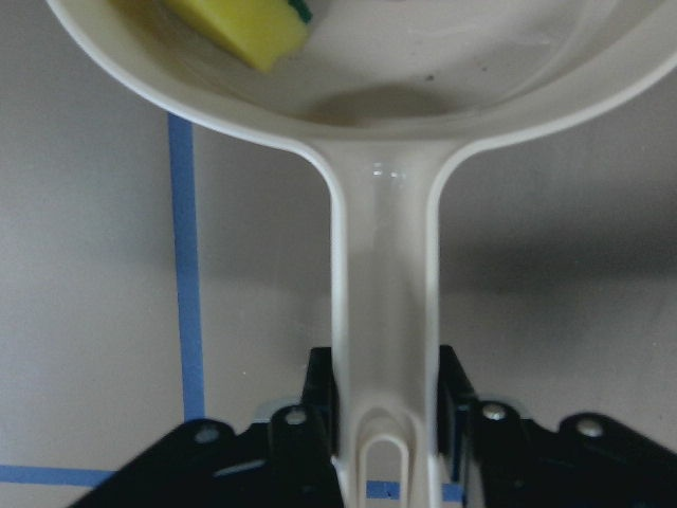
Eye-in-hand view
Input: What is the depth value of pixel column 439, row 470 in cm?
Output: 13.5 cm
Input: What is the distance between the camera and the dustpan handle @ column 385, row 265 in cm?
Output: 14.3 cm
Input: Using depth, how far is pixel column 324, row 261 from the dustpan handle @ column 385, row 265 in cm?
Output: 7.5 cm
Input: 30 cm: is pixel column 35, row 26 farther than that from the camera? Write 1 for yes and 0 for no.
Output: 0
Input: So how far away from us is pixel column 189, row 272 in this picture in cm?
Output: 21.6 cm
Input: Pixel column 152, row 101 and pixel column 324, row 261: which is further from the camera?
Output: Pixel column 324, row 261
Input: depth from camera for pixel column 398, row 236
Report lengths in cm.
Output: 14.2 cm
